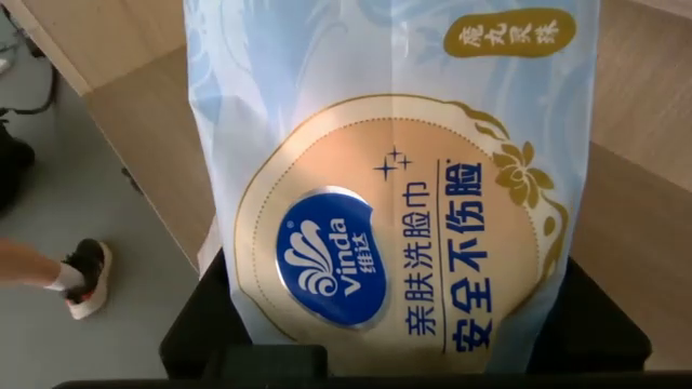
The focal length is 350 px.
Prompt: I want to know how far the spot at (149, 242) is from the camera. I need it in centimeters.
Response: 125.1

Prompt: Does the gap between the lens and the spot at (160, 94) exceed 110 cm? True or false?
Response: False

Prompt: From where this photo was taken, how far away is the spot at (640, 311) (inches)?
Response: 13.8

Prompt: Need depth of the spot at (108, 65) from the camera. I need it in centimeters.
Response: 60.5

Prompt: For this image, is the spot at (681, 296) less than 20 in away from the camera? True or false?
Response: True

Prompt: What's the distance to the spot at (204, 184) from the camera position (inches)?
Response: 18.7

